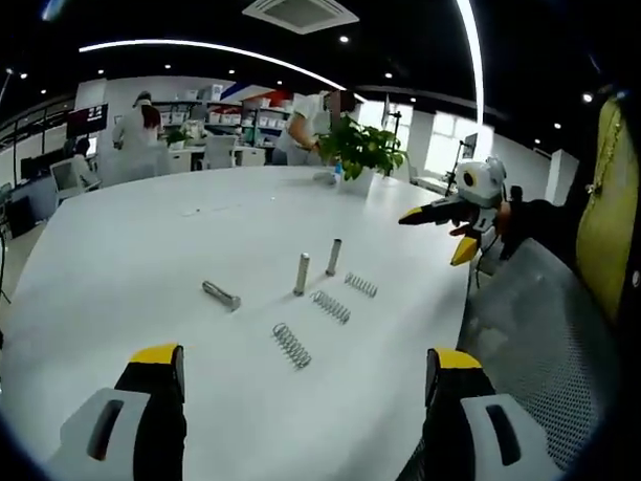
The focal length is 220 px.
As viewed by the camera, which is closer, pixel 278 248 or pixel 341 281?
pixel 341 281

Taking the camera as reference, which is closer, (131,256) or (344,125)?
(131,256)

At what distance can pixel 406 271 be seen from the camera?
1.294 ft

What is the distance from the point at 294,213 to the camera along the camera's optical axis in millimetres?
579

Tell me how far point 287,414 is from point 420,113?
592.6cm

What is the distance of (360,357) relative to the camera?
20.9 cm

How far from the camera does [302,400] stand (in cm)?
15.5

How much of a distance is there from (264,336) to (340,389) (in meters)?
0.097

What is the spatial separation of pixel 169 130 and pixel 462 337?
5687mm

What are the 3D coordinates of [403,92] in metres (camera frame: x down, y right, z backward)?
(-3.227, 1.852, -3.805)

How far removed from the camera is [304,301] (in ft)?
0.917

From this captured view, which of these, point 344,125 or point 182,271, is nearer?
point 182,271

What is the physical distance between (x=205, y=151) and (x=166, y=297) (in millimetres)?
2609

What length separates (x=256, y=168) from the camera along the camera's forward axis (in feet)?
4.048

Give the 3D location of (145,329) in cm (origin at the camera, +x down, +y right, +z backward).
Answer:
(9.7, -19.2, -17.2)

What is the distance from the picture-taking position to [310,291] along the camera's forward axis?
299mm

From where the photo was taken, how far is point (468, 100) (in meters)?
2.857

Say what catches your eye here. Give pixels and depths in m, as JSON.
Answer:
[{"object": "potted plant", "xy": [362, 150], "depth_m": 0.809}]
